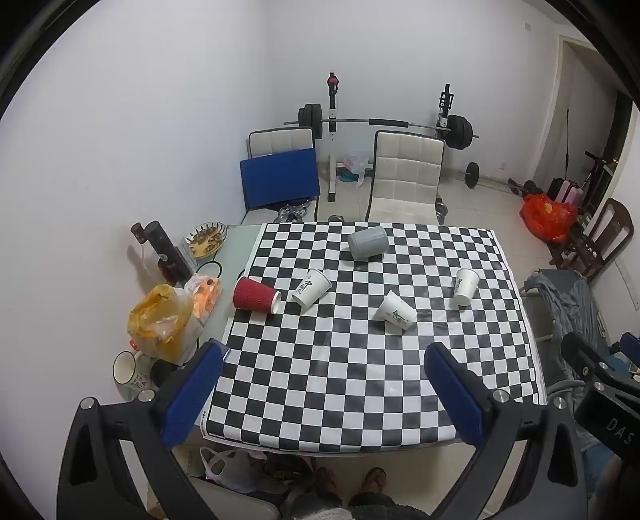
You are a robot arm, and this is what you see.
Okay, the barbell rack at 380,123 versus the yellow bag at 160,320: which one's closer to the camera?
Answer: the yellow bag
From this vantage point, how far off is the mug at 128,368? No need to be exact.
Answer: 48cm
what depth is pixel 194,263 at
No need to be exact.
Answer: 78cm
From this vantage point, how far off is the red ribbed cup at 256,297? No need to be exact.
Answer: 63cm
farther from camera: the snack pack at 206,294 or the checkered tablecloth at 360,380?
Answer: the snack pack
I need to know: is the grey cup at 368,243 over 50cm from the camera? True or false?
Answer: true
